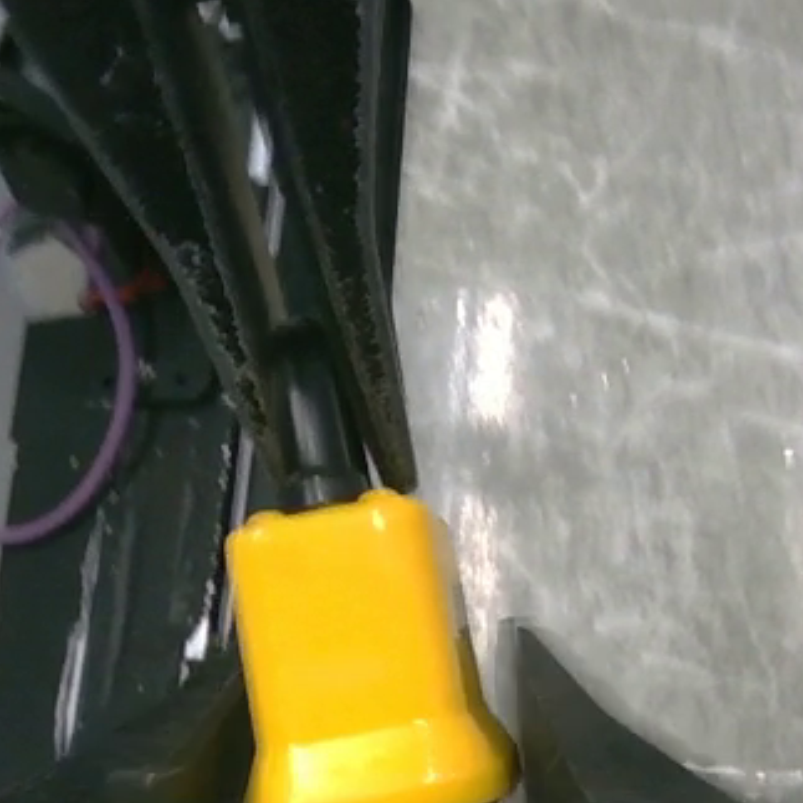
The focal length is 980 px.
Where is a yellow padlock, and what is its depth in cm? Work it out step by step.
Pixel: (376, 734)
Edge pixels: (247, 686), (467, 644)
Apparent span = sqrt((467 - 247)^2 + (686 - 644)^2) = 224 px
Actual span: about 2.4 cm
Depth = focal length * actual span / apparent span = 980 * 2.4 / 224 = 10.5 cm
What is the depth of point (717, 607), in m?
0.382
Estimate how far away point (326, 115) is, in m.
0.105
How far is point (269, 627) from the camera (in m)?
0.105
